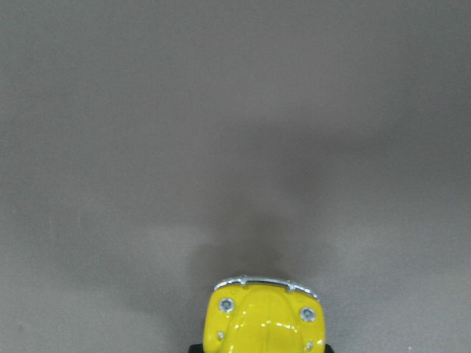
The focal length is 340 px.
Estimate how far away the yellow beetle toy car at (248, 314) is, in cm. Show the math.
Physical span ~ 4.4 cm
Edges: (207, 314), (322, 314)
Span in the image = 322 - 207 = 115 px
Depth = focal length * physical span / span in the image = 340 * 4.4 / 115 = 13.0 cm
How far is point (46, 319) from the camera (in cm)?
15.1
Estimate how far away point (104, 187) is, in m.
0.15
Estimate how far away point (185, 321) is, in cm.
15.6
